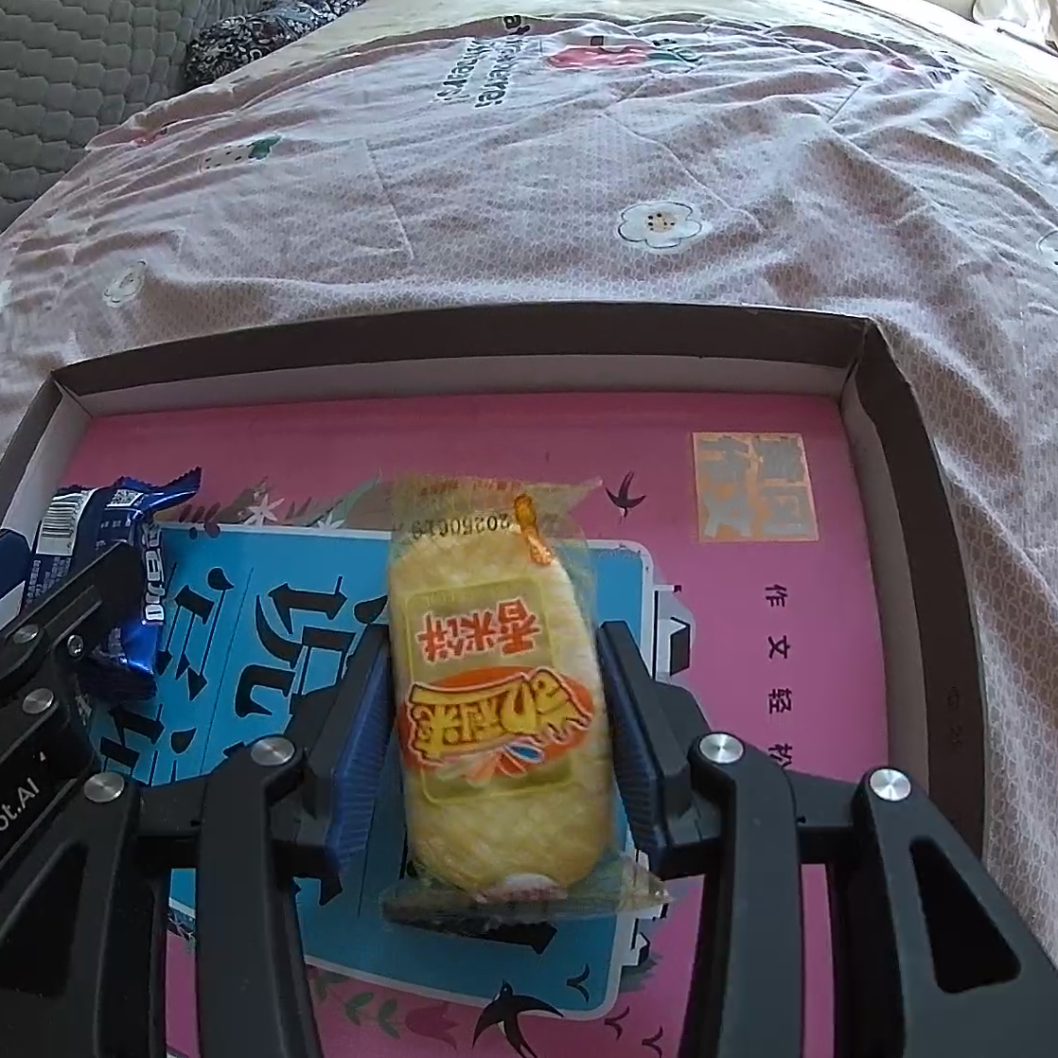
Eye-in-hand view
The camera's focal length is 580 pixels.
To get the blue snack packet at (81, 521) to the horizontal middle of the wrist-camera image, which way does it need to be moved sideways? Right
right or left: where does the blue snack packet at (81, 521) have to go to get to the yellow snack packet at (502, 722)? Right
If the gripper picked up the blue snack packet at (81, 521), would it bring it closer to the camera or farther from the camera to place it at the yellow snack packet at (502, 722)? Closer
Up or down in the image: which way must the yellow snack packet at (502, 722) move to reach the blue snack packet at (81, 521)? Up
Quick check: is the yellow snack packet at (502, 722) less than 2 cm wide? No
